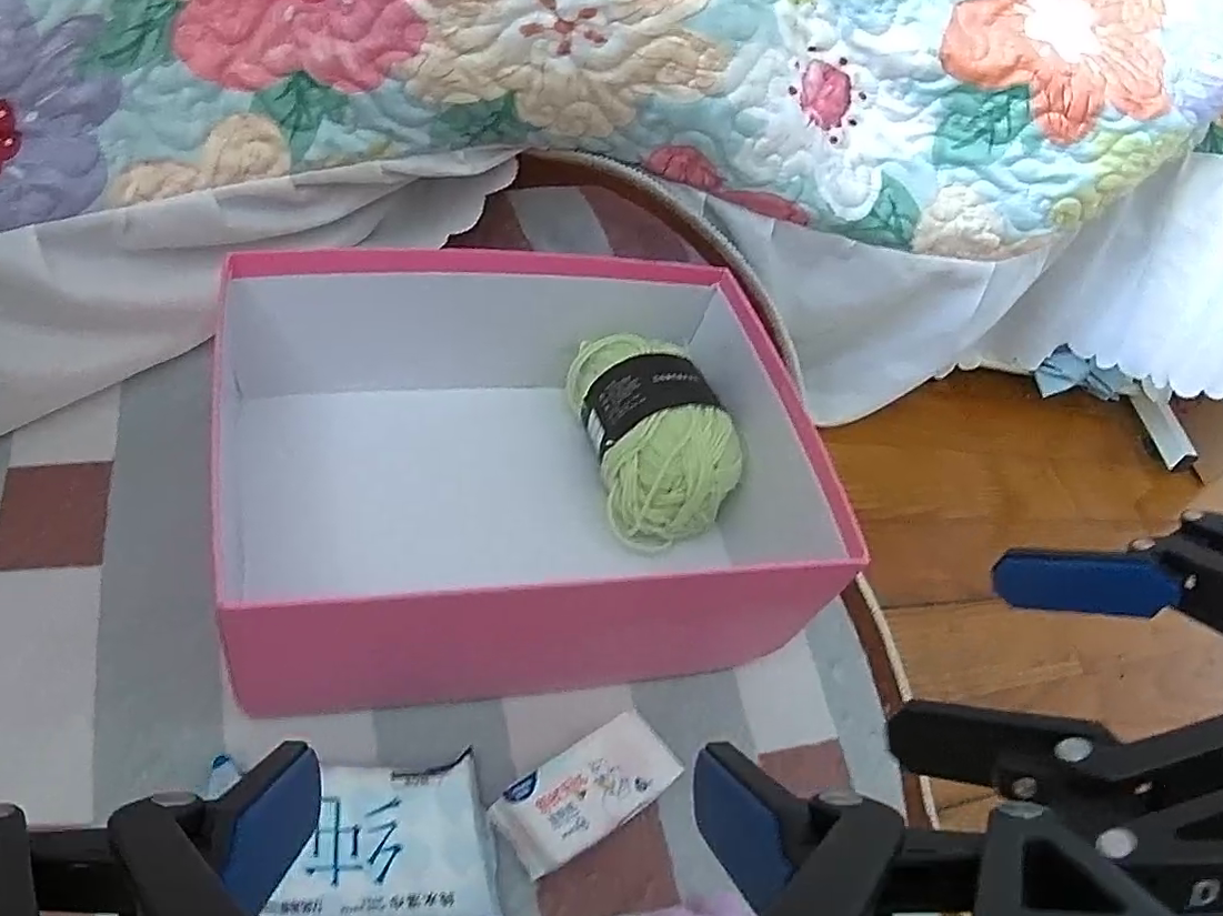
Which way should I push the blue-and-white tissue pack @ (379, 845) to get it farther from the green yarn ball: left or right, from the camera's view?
Left
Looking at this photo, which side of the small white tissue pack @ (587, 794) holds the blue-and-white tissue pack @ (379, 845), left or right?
Left
